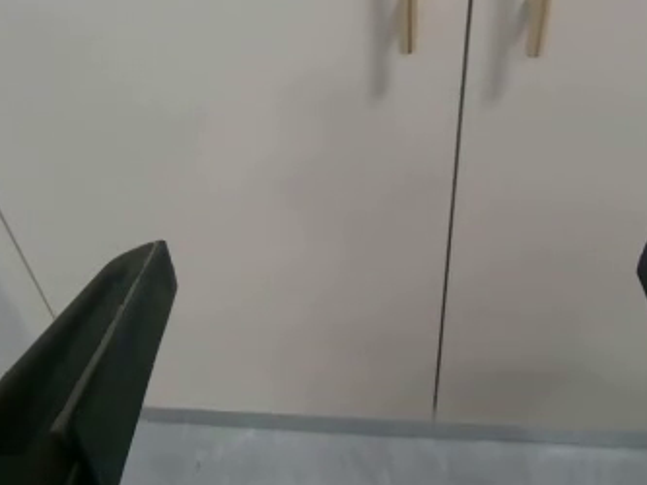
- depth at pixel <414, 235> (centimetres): 51.7
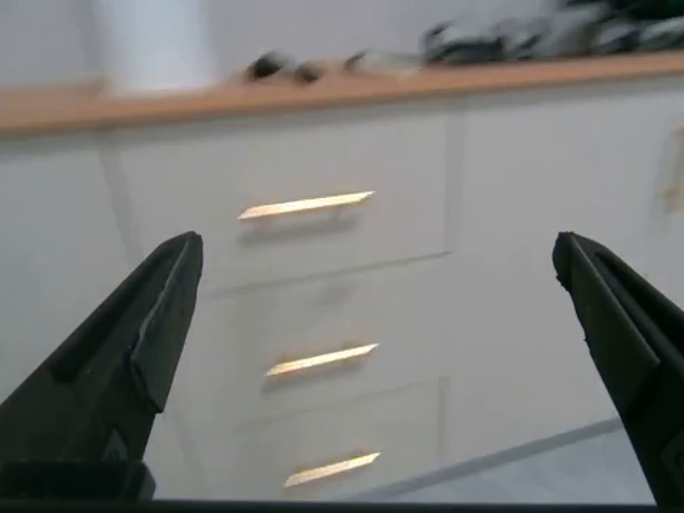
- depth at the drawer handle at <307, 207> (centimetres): 56.1
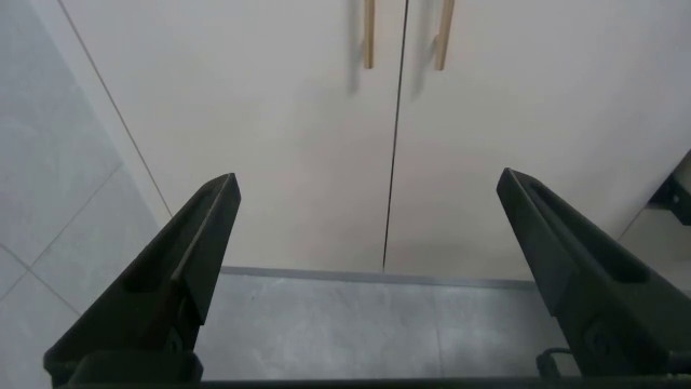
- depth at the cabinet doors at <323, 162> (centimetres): 51.2
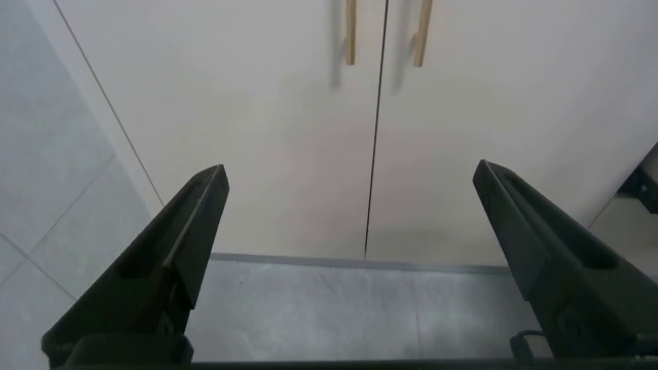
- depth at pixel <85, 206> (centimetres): 49.3
